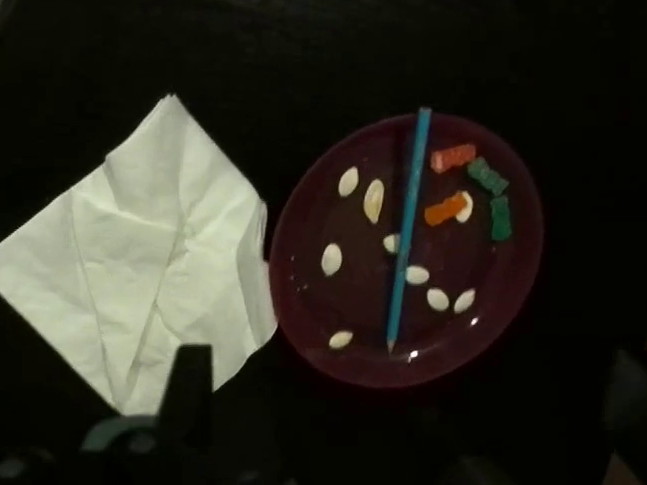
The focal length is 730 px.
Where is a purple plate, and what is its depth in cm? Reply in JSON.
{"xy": [326, 305], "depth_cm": 49.6}
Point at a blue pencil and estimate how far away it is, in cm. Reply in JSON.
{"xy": [424, 112], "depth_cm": 45.0}
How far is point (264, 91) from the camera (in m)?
0.436
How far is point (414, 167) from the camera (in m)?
0.460
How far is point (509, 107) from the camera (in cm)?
47.0
